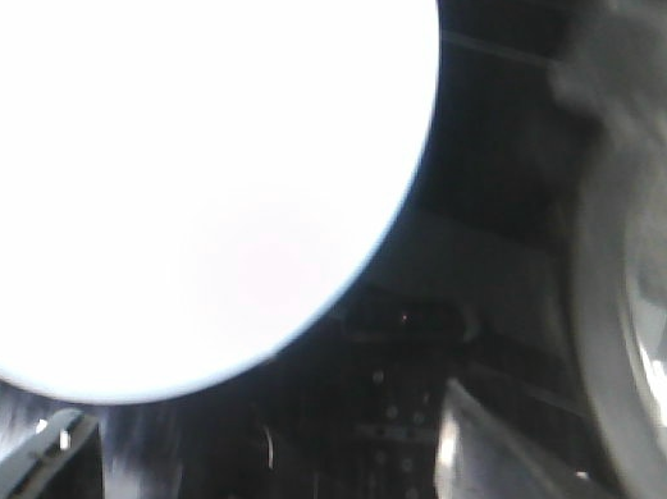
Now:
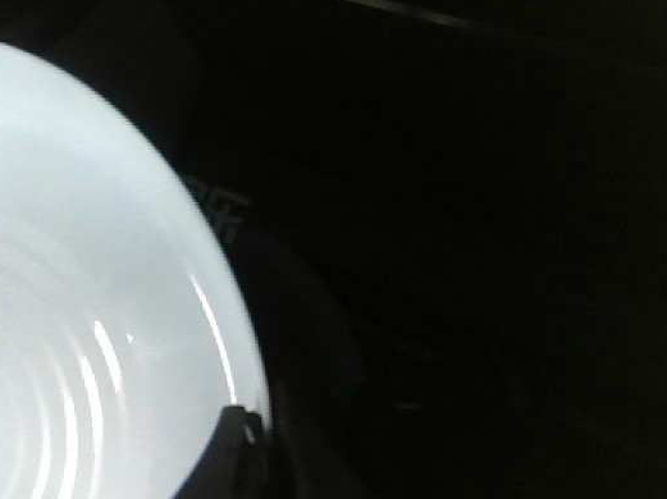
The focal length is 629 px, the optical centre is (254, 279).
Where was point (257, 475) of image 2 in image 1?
on the gripper
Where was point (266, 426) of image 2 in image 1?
on the gripper
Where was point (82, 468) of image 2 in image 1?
out of view
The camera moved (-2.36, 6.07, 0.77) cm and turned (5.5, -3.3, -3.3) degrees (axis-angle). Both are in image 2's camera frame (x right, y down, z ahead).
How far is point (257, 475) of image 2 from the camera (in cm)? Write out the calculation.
Same point in image 1: it moves with the camera, so can't triangulate
Depth ≈ 8.9 cm
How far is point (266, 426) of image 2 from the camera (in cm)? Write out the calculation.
Same point in image 1: it moves with the camera, so can't triangulate
Depth ≈ 10.2 cm
